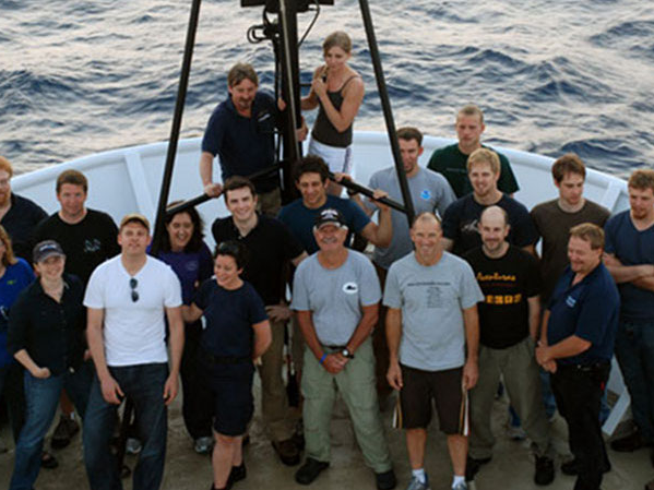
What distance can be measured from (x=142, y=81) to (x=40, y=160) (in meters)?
3.41

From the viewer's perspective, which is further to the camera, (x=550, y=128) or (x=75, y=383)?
(x=550, y=128)

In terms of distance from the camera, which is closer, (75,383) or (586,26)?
(75,383)

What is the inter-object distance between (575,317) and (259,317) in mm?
1607

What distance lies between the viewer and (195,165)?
7.46 m

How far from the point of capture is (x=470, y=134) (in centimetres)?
553

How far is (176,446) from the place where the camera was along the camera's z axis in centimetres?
539

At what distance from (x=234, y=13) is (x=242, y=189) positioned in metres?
14.2

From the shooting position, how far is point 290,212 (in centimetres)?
515

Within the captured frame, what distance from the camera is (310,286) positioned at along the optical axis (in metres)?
4.81

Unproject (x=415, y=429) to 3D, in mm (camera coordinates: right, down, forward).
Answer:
(474, 988, 4823)

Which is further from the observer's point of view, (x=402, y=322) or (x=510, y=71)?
(x=510, y=71)

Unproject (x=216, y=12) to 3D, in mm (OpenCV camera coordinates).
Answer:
(-2222, -4687, 18196)

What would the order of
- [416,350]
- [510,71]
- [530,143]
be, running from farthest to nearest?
[510,71] → [530,143] → [416,350]

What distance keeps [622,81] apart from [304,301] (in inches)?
489

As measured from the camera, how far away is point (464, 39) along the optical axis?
17.2m

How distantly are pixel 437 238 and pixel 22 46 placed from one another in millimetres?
13818

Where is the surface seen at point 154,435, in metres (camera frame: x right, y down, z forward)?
(-0.89, 0.99, 4.68)

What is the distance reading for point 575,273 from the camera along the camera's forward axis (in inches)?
180

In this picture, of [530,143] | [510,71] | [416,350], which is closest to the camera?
[416,350]

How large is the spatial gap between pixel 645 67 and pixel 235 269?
13673 millimetres

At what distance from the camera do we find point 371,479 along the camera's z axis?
5068 millimetres

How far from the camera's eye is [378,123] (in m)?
13.0
